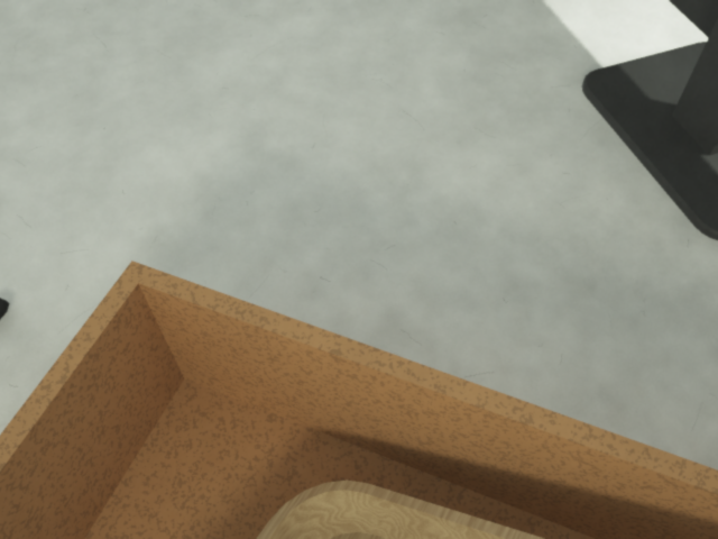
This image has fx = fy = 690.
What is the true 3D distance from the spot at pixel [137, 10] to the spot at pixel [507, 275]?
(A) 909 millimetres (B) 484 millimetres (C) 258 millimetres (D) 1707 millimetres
(B)
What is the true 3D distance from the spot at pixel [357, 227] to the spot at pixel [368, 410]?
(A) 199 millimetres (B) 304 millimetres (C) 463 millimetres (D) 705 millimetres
(A)
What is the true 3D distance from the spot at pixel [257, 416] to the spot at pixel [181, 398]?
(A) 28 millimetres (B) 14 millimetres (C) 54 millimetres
(C)
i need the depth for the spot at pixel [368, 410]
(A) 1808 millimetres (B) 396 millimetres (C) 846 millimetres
(B)
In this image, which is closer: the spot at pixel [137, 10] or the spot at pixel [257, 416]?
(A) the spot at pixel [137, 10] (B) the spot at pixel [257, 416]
(B)
